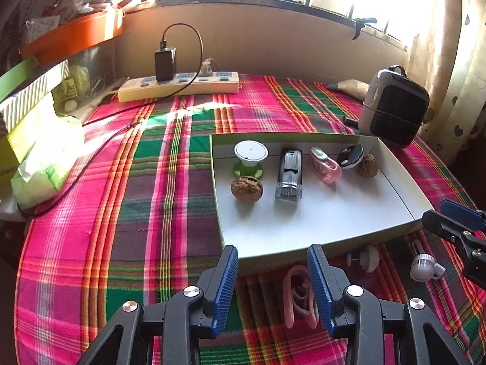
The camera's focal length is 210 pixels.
A scan reads the image's pixels row by row starting from the bottom. Which does it reach first, the walnut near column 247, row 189 or the pink clip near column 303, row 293?
the pink clip
If you crop this photo from the top edge downward, is the walnut the last of the two to be cut away, compared with the pink clip?
no
